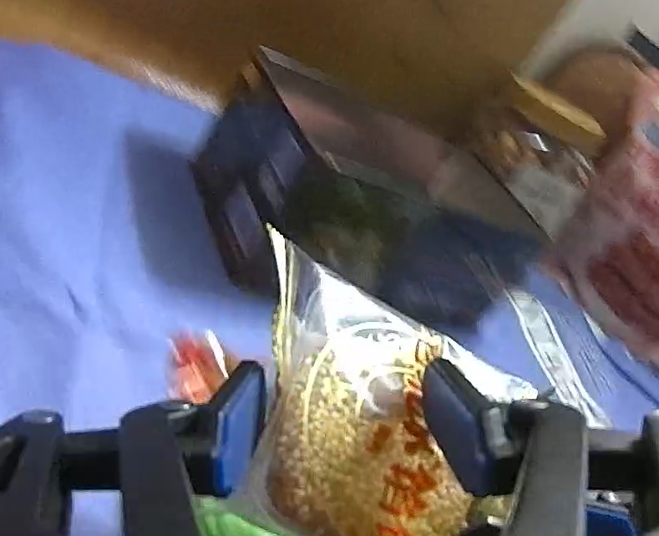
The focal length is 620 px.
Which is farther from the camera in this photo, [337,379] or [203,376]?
[203,376]

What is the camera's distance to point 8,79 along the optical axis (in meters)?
0.318

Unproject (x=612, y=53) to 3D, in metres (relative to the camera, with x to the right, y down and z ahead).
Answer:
(0.256, -0.191, 0.498)

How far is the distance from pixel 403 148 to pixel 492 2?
0.182 m

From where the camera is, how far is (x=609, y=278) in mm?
542

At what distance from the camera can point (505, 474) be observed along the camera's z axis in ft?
0.324

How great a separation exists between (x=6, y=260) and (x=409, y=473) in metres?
0.178

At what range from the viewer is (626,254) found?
52.7 centimetres

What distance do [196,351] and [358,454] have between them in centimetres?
13.2

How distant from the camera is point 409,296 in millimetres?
363

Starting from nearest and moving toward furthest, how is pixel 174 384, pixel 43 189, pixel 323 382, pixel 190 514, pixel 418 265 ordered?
1. pixel 190 514
2. pixel 323 382
3. pixel 174 384
4. pixel 43 189
5. pixel 418 265

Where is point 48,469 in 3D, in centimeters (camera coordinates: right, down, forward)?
(-4.1, 2.9, 8.0)

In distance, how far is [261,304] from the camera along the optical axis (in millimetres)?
312

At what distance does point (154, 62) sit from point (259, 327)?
0.240 metres

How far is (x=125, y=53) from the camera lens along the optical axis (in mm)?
415

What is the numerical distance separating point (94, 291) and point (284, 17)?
0.903 ft

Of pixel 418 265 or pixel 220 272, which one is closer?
pixel 220 272

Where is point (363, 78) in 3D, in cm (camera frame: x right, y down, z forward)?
(2.7, -15.1, 48.1)

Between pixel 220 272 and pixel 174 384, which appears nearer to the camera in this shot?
pixel 174 384

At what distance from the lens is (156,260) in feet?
0.948

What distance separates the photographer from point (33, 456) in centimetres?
8.3

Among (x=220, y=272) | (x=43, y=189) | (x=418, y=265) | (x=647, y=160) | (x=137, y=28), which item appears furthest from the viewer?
(x=647, y=160)

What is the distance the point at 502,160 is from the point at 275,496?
36.6cm
